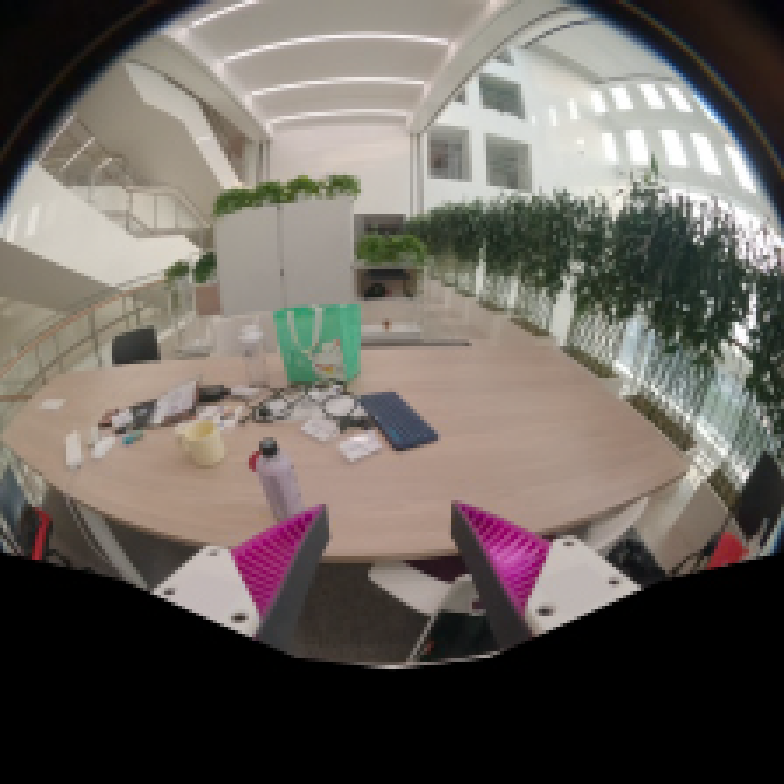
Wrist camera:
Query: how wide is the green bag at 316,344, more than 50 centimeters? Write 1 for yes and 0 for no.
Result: 0
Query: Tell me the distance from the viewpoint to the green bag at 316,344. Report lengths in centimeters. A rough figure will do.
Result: The green bag at 316,344 appears at a camera distance of 98 centimeters.
